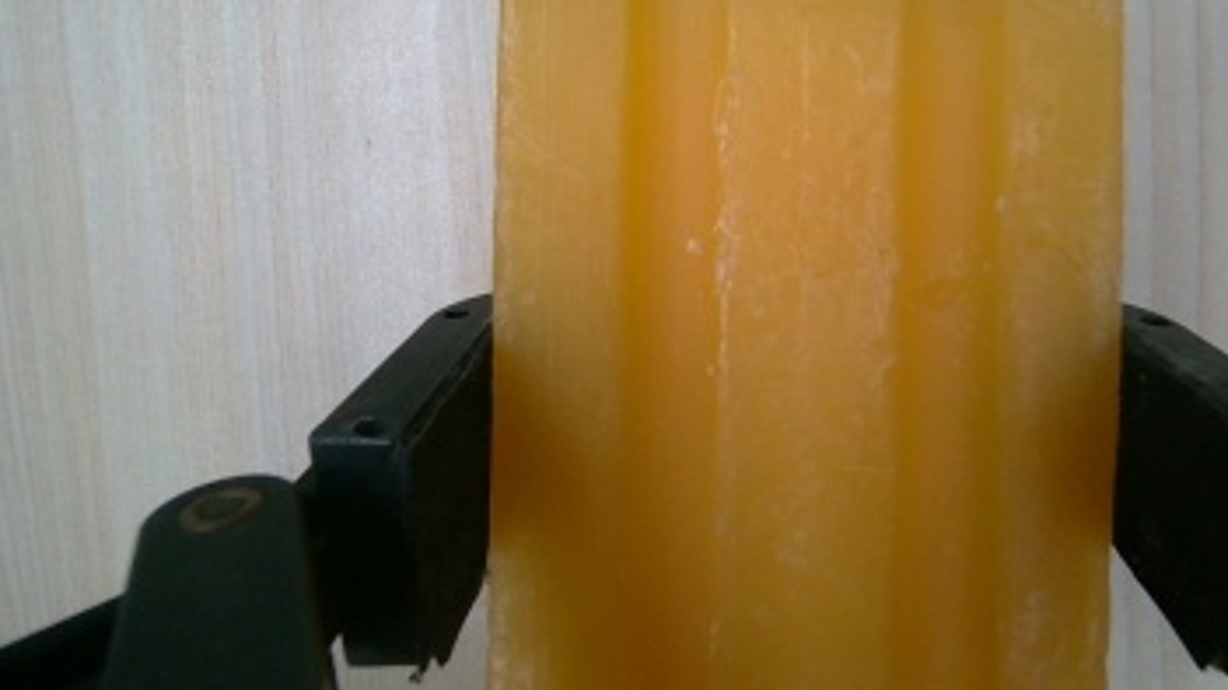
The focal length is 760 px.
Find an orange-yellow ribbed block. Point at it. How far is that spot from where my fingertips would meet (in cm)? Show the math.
Where the fingertips would meet: pixel (776, 324), depth ≈ 11.2 cm
Orange-yellow ribbed block: pixel (806, 166), depth ≈ 7.6 cm
Forward = object depth - fingertip depth = 7.6 - 11.2 = -3.6 cm
Right of the fingertips ≈ 0.0 cm
Down from the fingertips ≈ -1.8 cm
Distance = sqrt(forward^2 + right^2 + down^2) = sqrt((-3.6)^2 + 0.0^2 + (-1.8)^2) = 4.0 cm
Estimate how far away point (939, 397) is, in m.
0.078
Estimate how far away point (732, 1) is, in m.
0.077
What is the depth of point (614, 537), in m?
0.079
